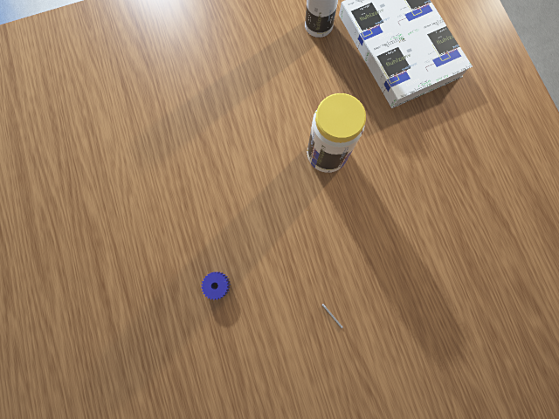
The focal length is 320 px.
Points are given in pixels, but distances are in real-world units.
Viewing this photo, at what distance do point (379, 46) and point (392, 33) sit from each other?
0.116 ft

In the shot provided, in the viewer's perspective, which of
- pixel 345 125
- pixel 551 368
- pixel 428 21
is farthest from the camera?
pixel 428 21

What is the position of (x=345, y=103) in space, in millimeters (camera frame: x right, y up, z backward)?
(87, 140, -417)

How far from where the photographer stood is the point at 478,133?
558 mm

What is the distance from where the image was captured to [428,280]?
51.5cm

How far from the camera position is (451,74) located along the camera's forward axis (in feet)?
1.790

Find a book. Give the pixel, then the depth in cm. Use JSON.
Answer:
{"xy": [403, 46], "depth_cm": 55.7}

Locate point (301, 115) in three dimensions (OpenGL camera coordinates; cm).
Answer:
(4.0, 16.9, -57.0)

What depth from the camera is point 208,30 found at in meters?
0.605

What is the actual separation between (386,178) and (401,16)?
0.969 feet

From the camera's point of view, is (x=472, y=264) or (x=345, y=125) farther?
(x=472, y=264)

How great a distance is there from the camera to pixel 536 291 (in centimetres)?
50.9

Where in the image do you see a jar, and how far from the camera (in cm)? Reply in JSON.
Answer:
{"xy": [335, 132], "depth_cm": 41.1}

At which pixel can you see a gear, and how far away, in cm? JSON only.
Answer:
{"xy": [210, 287], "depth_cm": 49.9}

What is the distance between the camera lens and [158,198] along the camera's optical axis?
548 mm

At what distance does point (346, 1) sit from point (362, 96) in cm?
17.5

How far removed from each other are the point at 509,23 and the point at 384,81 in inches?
11.09

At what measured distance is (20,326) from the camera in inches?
20.26

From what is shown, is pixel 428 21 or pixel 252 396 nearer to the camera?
pixel 252 396

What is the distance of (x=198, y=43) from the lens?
0.600 metres
